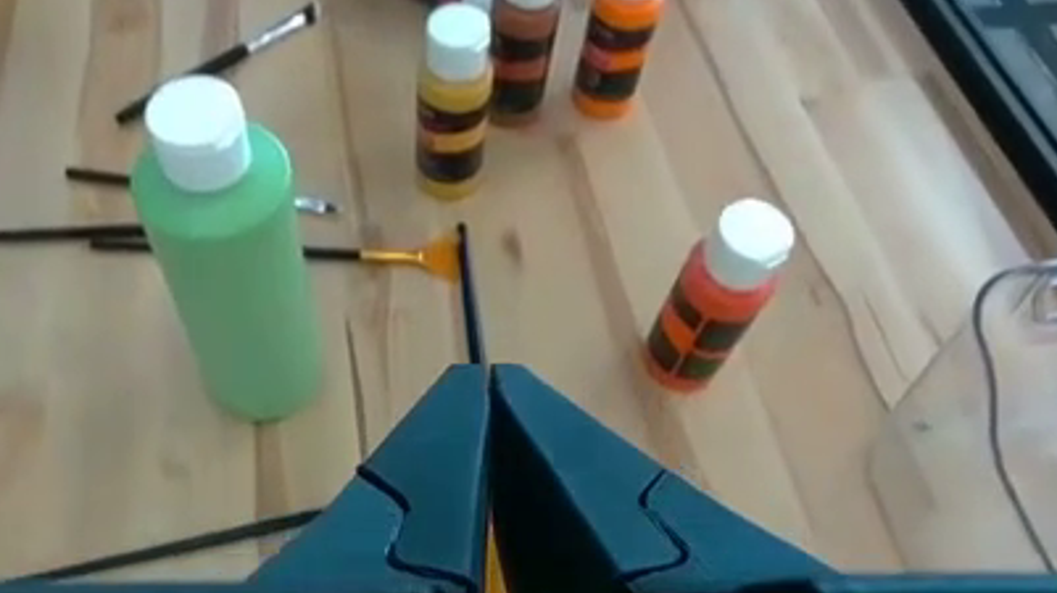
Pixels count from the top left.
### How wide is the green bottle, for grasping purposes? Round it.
4cm, roughly.

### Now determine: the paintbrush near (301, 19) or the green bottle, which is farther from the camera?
Looks like the paintbrush.

